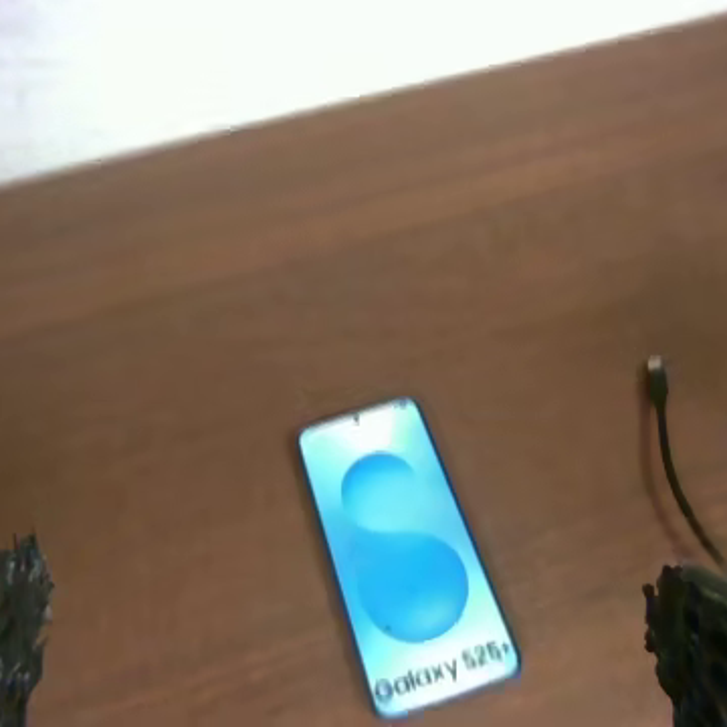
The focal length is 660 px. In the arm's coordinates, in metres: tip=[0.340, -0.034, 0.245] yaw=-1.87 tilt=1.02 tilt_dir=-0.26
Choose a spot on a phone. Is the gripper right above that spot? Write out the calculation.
Phone: at (429, 627)
Going straight down, the gripper lands at: (396, 722)
Error right in the picture ≈ 0.018 m
Error up in the picture ≈ 0.041 m
Picture right, in the arm's axes = (cos(yaw), sin(yaw)) = (cos(-1.87), sin(-1.87)) = (-0.295, -0.956)
Picture up, in the arm's axes = (-sin(yaw), cos(yaw)) = (0.956, -0.295)
Move = error right · picture right + error up · picture up = 0.018 · (-0.295, -0.956) + 0.041 · (0.956, -0.295) = (0.034, -0.029) m
Goal = tip + move = (0.340, -0.034) + (0.034, -0.029) = (0.374, -0.063) m
Distance to move = √(0.034² + (-0.029)²) = 0.045 m
Lined up (within 0.02 m)? 0.045 ≥ 0.02, so no
